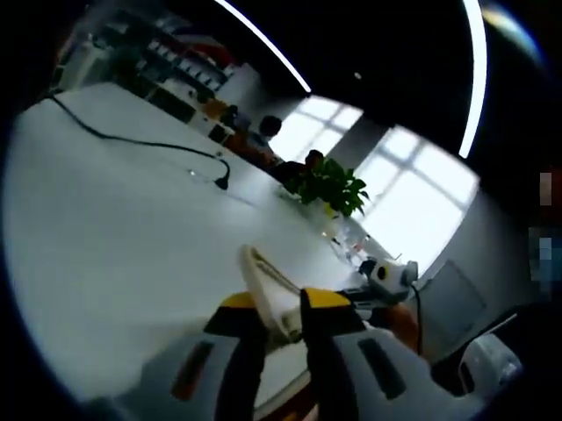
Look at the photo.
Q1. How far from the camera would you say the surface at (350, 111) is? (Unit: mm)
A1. Estimated at 2957 millimetres.

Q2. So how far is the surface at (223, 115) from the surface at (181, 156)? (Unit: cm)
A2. Around 256.4 centimetres.

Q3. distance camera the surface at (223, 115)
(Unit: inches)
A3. 97.4 inches or so.

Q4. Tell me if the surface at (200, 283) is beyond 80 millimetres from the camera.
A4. Yes

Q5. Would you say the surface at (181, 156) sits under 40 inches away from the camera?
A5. Yes

